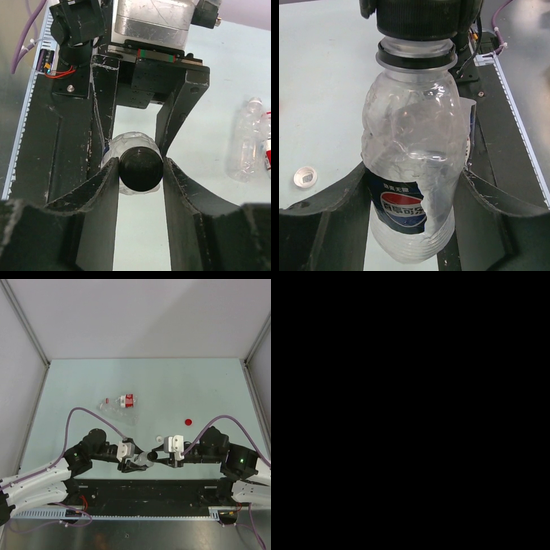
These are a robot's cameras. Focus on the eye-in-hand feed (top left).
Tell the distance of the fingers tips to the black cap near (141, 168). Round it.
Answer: approximately 1 cm
